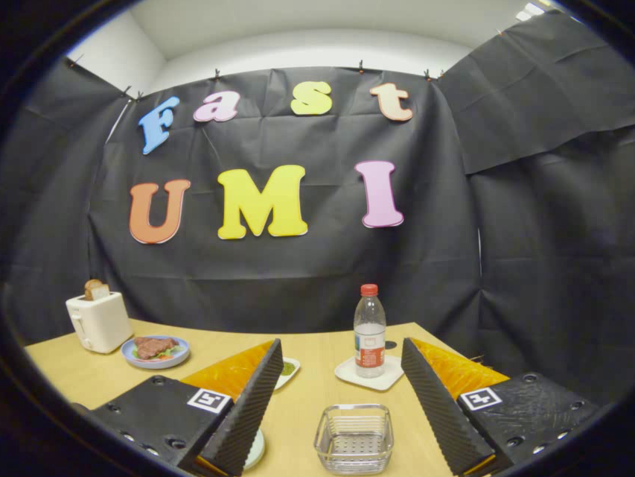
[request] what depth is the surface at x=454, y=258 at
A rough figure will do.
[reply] 0.86 m
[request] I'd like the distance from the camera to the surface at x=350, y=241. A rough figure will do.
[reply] 0.90 m
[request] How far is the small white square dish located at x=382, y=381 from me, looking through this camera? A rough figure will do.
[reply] 0.37 m
